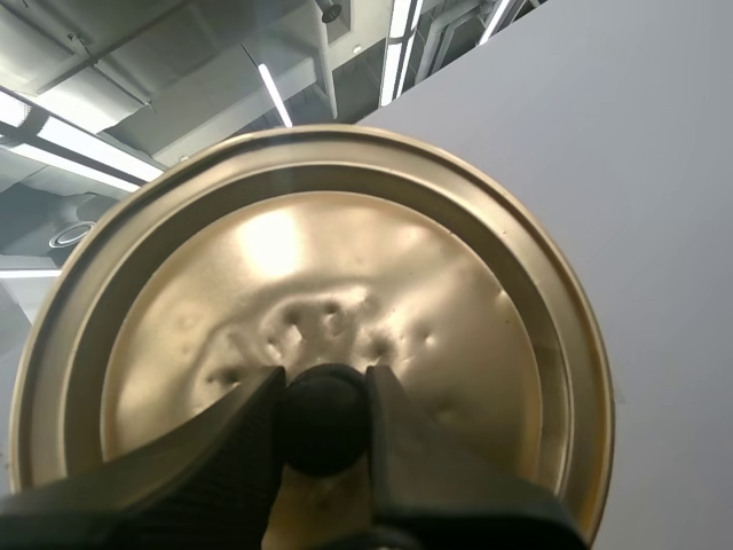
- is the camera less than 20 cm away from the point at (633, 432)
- No.
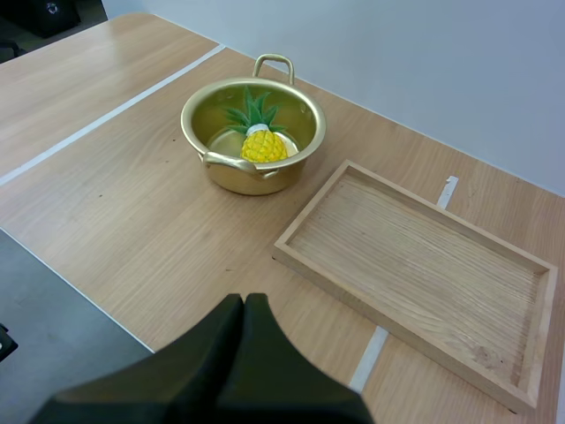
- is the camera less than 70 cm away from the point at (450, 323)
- Yes.
